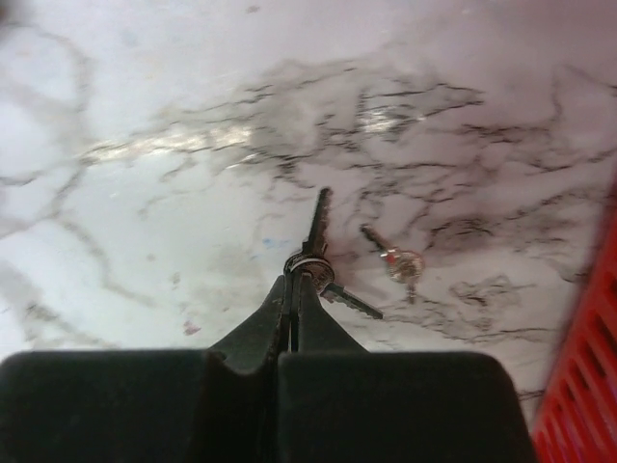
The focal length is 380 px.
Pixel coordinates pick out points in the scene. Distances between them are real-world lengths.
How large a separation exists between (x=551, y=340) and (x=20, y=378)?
20.9cm

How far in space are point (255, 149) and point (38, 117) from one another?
0.239 ft

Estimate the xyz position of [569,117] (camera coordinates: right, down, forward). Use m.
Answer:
(0.085, -0.038, 0.123)

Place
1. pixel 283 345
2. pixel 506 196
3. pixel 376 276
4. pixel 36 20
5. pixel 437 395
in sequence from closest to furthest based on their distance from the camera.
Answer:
pixel 437 395 → pixel 283 345 → pixel 36 20 → pixel 506 196 → pixel 376 276

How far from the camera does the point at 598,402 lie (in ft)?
0.459

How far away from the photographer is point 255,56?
0.114 metres

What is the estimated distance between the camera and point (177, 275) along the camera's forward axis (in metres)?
0.161

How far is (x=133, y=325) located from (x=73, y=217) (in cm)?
6.0

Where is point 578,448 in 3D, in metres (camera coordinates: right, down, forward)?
(0.112, 0.090, 0.157)

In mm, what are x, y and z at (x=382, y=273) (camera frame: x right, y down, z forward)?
(30, 17, 159)

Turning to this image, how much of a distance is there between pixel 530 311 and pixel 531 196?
0.061 metres

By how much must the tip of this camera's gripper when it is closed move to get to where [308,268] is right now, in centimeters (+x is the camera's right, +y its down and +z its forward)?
(0.5, -0.6, 0.3)

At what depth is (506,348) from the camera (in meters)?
0.184

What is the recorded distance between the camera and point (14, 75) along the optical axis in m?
0.117

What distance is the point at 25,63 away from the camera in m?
0.115

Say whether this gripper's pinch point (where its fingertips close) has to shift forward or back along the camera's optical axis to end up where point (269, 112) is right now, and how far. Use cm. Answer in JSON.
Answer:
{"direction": "back", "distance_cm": 2.6}

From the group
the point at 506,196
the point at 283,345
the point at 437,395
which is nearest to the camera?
the point at 437,395

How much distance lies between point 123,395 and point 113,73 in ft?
0.379

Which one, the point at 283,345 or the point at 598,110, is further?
the point at 598,110

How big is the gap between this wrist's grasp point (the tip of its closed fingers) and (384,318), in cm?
5.0

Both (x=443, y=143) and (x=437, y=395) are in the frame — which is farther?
(x=443, y=143)

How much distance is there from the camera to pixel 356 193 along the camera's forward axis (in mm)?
139

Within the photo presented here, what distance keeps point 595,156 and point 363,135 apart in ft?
0.266

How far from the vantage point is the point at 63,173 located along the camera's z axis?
135 millimetres

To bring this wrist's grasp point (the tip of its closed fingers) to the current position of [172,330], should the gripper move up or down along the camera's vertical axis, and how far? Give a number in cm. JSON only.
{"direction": "down", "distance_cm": 2.6}

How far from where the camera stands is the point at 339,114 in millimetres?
123

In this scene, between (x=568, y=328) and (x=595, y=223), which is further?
(x=568, y=328)
